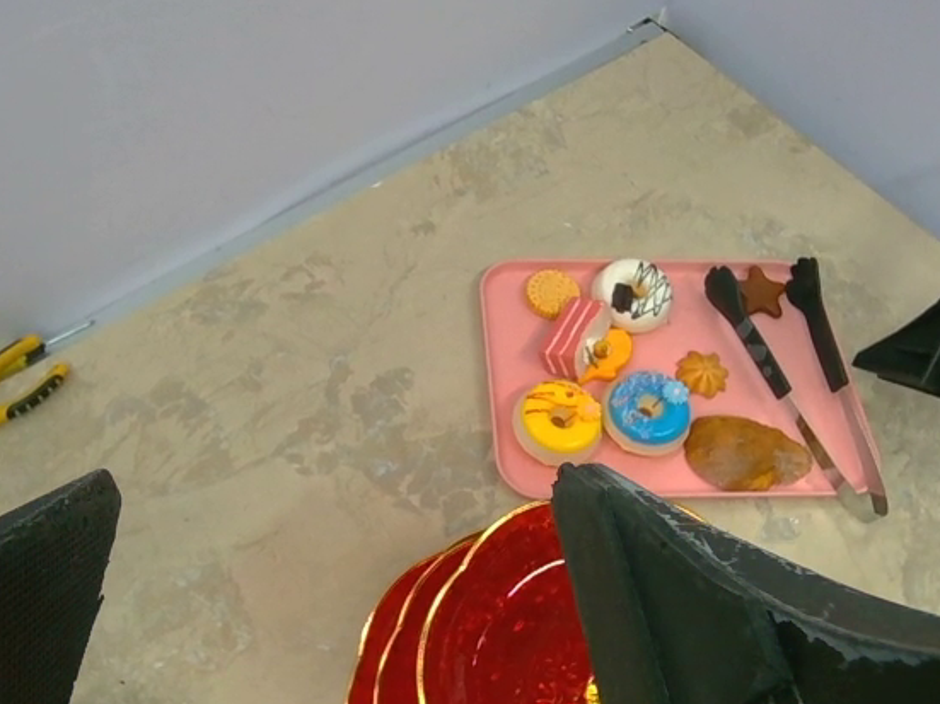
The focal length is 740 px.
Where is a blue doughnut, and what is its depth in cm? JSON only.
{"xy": [650, 428], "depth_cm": 58.1}
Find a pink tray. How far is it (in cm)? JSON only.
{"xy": [514, 329], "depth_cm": 63.4}
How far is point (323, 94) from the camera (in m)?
0.638
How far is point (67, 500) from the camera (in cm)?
12.1
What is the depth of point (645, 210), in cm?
70.2
